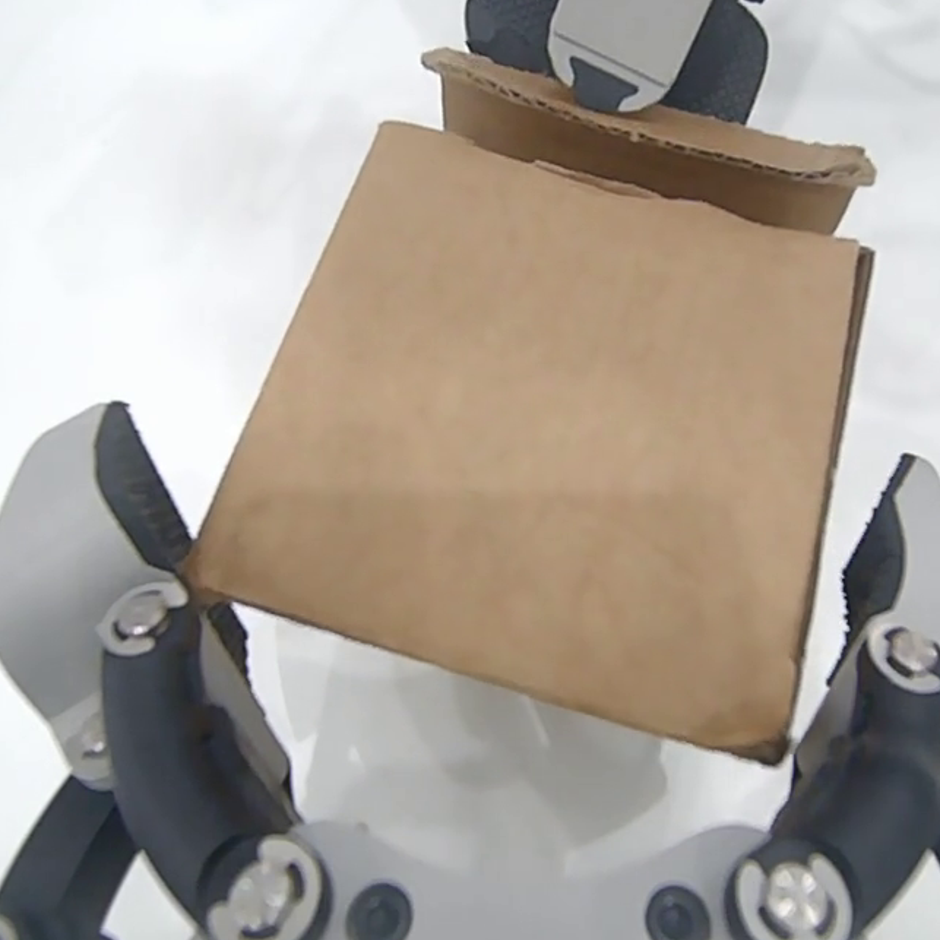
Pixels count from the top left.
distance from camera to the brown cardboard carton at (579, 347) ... 10 cm.
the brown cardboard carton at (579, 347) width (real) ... 8 cm.
